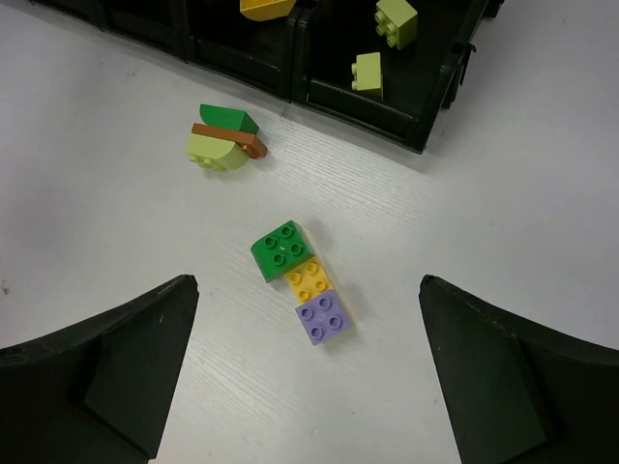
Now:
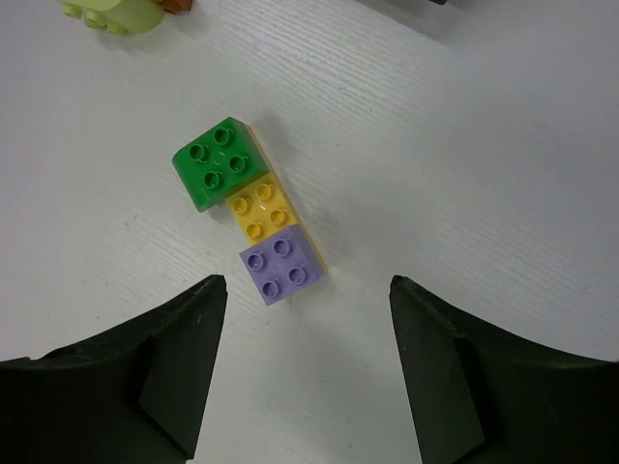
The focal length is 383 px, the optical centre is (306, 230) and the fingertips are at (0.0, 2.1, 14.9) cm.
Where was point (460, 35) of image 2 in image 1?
[435, 170]
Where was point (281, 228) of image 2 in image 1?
[323, 292]
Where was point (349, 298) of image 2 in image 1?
[372, 345]
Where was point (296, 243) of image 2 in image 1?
[334, 300]
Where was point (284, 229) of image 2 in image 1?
[325, 292]
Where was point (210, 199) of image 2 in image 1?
[275, 273]
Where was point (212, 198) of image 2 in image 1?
[277, 272]
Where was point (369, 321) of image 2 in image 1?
[387, 362]
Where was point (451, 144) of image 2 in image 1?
[435, 236]
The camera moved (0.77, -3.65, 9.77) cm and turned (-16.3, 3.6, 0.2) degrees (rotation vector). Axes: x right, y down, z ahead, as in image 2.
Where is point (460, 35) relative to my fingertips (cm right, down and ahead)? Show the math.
Match in image 1: (435, 170)
Lens distortion: small
With the camera's turn undone = (435, 170) rotated by (16.3, -3.6, -0.2) degrees = (419, 52)
Disparity in x = 419 − 460 = -41 px
Pixels from centre = 419 − 306 = 113 px
Depth = (focal length × move right − pixels from centre × move ahead) / disparity = (383 × 0.77 − 113 × 9.77) / (-41) = (294.91 − 1104.01) / (-41) = -809.1 / (-41) = 19.7 cm
Right of the camera ≈ 8.0 cm
Down from the camera ≈ -10.2 cm
Offset = (right, down, depth) − fingertips = (8.0, -10.2, 19.7) − (0.0, 2.1, 14.9) = (8.0, -12.3, 4.8) cm
Would closing now pinch that exact spot? no
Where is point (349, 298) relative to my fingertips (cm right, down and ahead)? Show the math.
Match in image 1: (372, 345)
Lens distortion: small
With the camera's turn undone = (372, 345) rotated by (16.3, -3.6, -0.2) degrees = (345, 232)
Disparity in y = 232 − 298 = -66 px
Pixels from centre = 232 − 230 = 2 px
Depth = (focal length × move down − pixels from centre × move ahead) / disparity = (383 × (-3.65) − 2 × 9.77) / (-66) = (-1397.95 − 19.54) / (-66) = -1417.49 / (-66) = 21.5 cm
Right of the camera = (x − centre x) × depth / focal length = (349 − 306) × 21.5 / 383 = 2.4 cm
Down from the camera = (y − centre y) × depth / focal length = (298 − 230) × 21.5 / 383 = 3.8 cm
Offset = (right, down, depth) − fingertips = (2.4, 3.8, 21.5) − (0.0, 2.1, 14.9) = (2.4, 1.7, 6.6) cm
Would closing now pinch that exact spot? no
